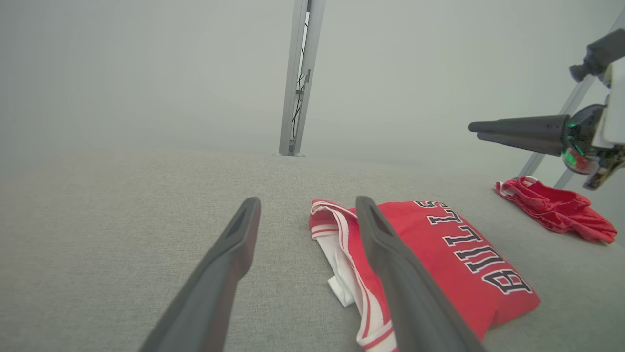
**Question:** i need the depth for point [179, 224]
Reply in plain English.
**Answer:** That's 10.6 inches.

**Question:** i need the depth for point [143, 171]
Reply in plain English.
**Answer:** That's 14.1 inches.

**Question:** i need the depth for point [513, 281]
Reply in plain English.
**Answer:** That's 9.0 inches.

